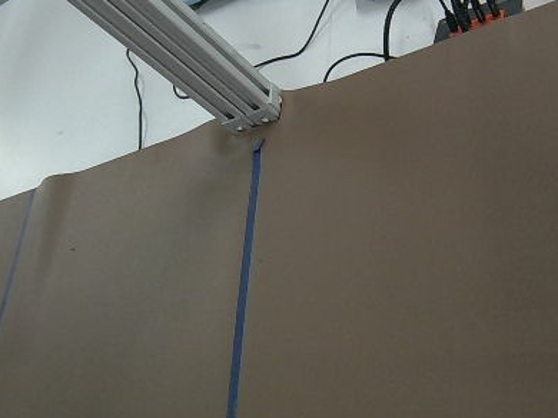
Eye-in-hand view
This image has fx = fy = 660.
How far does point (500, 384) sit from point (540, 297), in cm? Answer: They're about 6.5 cm apart.
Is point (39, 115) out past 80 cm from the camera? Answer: yep
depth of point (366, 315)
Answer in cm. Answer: Estimated at 52.2 cm.
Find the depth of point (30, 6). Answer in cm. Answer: The depth is 148.4 cm.
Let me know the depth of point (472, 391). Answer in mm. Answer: 446 mm.
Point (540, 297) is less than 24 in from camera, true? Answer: yep
